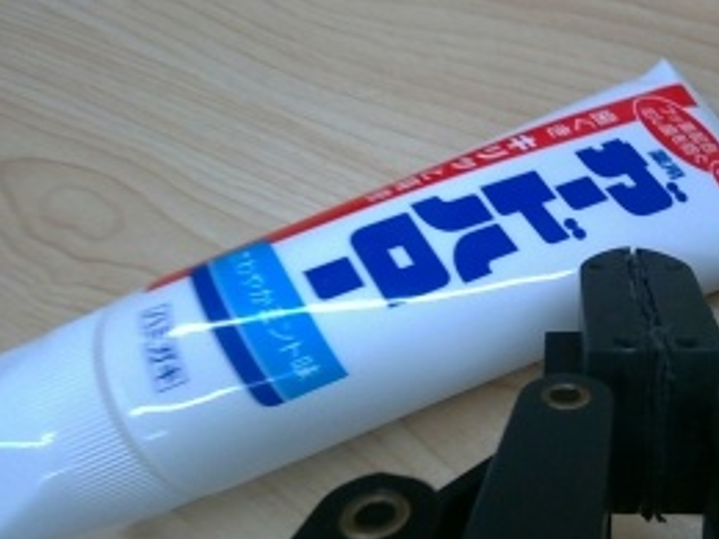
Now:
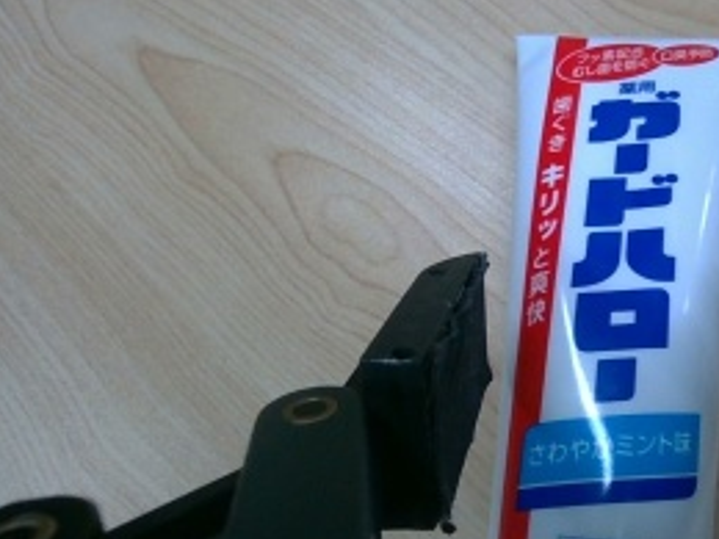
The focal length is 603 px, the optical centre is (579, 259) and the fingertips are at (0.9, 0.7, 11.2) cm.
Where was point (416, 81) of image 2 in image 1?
[142, 79]
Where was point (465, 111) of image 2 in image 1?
[189, 96]
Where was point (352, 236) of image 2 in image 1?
[73, 220]
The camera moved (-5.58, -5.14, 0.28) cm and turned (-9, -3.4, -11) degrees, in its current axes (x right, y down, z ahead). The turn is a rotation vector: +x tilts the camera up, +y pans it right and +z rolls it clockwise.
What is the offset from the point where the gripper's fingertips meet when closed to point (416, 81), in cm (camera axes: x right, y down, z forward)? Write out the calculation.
In image 1: (142, 79)
Lens distortion: small
Corrected for the turn = (142, 79) rotated by (9, 3.4, 11) degrees = (218, -102)
Disparity in x = 218 - 416 = -198 px
Pixels from centre = 218 - 579 = -361 px
Depth = (focal length * move right - pixels from centre * move ahead) / disparity = (603 * (-5.58) - (-361) * 0.28) / (-198) = (-3364.74 - (-101.08)) / (-198) = -3263.66 / (-198) = 16.5 cm
Right of the camera = (x - centre x) * depth / focal length = (416 - 579) * 16.5 / 603 = -4.5 cm
Down from the camera = (y - centre y) * depth / focal length = (81 - 259) * 16.5 / 603 = -4.9 cm
Offset = (right, down, depth) - fingertips = (-4.5, -4.9, 16.5) - (0.9, 0.7, 11.2) = (-5.4, -5.6, 5.3) cm
Between the fingers? no
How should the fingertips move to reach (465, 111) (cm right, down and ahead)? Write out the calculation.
In image 1: (189, 96)
Lens distortion: small
Corrected for the turn = (189, 96) rotated by (9, 3.4, 11) degrees = (262, -75)
Disparity in x = 262 - 465 = -203 px
Pixels from centre = 262 - 579 = -317 px
Depth = (focal length * move right - pixels from centre * move ahead) / disparity = (603 * (-5.58) - (-317) * 0.28) / (-203) = (-3364.74 - (-88.76)) / (-203) = -3275.98 / (-203) = 16.1 cm
Right of the camera = (x - centre x) * depth / focal length = (465 - 579) * 16.1 / 603 = -3.0 cm
Down from the camera = (y - centre y) * depth / focal length = (111 - 259) * 16.1 / 603 = -4.0 cm
Offset = (right, down, depth) - fingertips = (-3.0, -4.0, 16.1) - (0.9, 0.7, 11.2) = (-3.9, -4.7, 4.9) cm
Between the fingers? no
